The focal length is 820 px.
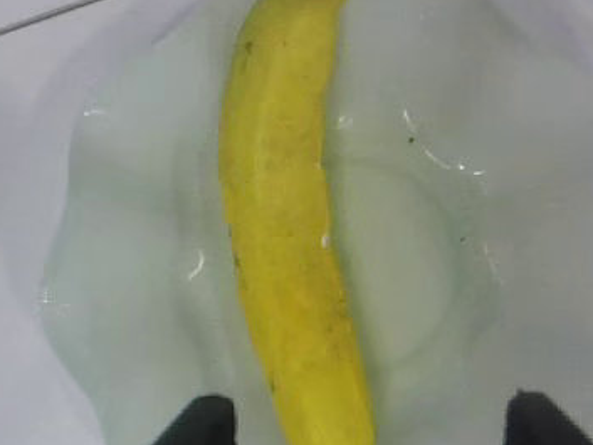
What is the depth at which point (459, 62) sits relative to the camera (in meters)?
0.319

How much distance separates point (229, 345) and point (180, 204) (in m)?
0.061

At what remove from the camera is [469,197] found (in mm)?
340

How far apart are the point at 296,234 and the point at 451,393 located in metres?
0.094

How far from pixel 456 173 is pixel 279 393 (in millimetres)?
116

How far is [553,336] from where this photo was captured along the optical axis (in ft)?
1.101

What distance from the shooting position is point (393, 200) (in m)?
0.343

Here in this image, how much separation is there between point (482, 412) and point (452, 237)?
7.3cm

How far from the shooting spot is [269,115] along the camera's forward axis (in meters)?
0.297

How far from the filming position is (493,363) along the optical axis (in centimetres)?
33.5

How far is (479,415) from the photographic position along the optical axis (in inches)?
13.10

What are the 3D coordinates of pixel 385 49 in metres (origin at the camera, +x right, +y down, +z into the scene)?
(0.035, -0.067, 0.322)

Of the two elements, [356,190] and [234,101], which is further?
[356,190]

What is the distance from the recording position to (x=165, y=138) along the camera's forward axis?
1.054 feet

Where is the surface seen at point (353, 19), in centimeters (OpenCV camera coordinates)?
(2.1, -7.5, 30.8)

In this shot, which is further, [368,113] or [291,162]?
[368,113]

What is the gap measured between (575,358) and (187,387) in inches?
6.20

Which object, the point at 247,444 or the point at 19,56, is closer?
the point at 247,444

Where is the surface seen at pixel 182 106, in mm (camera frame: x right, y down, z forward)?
(-43, -44, 318)

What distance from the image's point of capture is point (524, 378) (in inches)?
13.14

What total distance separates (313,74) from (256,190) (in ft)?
0.154
